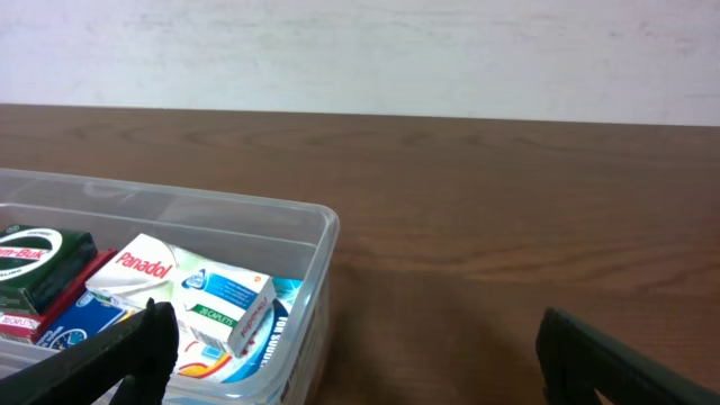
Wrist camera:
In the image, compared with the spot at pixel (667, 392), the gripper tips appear higher.
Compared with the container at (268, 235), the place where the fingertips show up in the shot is lower.
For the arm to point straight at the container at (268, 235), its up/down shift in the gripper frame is 66 mm down.
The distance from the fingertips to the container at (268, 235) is 191 mm.
